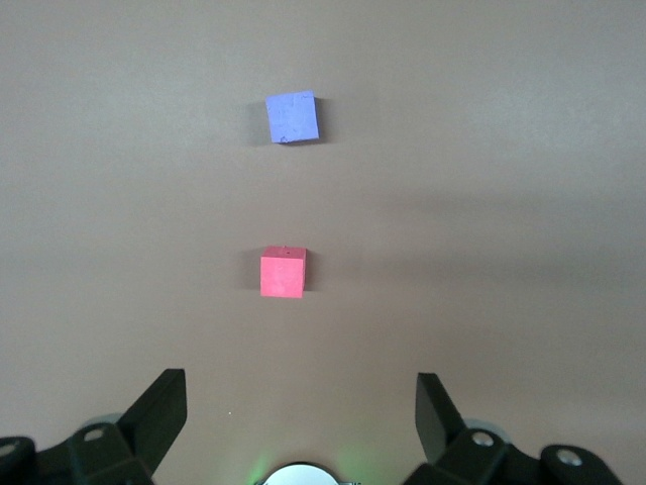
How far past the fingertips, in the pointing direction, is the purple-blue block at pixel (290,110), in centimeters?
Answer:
35.6 centimeters
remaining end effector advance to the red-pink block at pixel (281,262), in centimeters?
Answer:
38.9 centimeters
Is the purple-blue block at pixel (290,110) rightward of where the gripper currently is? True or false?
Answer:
False
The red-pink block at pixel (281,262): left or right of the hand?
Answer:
Left
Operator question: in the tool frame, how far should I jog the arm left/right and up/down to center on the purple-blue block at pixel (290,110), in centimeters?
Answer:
Left by 3.7 centimeters, then up by 20.6 centimeters
